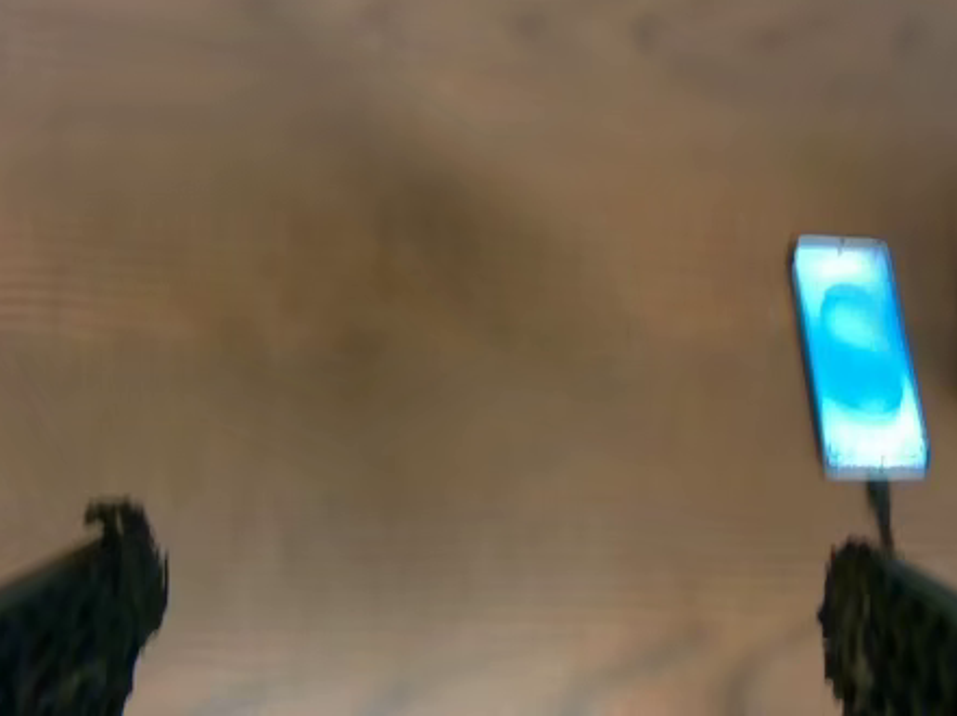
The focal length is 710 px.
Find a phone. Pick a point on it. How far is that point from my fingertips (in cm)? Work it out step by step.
Where the fingertips would meet: pixel (486, 575), depth ≈ 9.5 cm
Phone: pixel (862, 380), depth ≈ 47.0 cm
Forward = object depth - fingertip depth = 47.0 - 9.5 = 37.5 cm
Right of the fingertips ≈ 24.8 cm
Down from the fingertips ≈ 0.3 cm
Straight-line distance = √(forward² + right² + down²) = √(37.5² + 24.8² + 0.3²) = 45.0 cm
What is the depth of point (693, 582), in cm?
41.4
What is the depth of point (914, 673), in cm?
7.7
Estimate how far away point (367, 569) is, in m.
0.39
